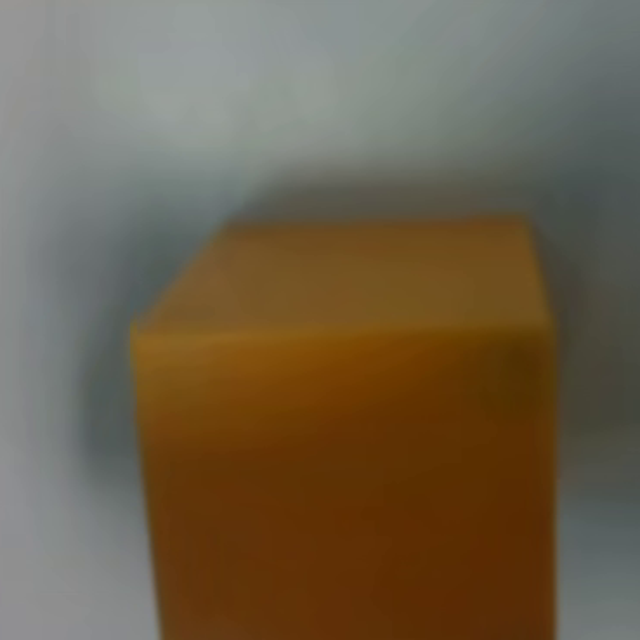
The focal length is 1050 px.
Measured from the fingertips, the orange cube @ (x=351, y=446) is 2.8 cm away.
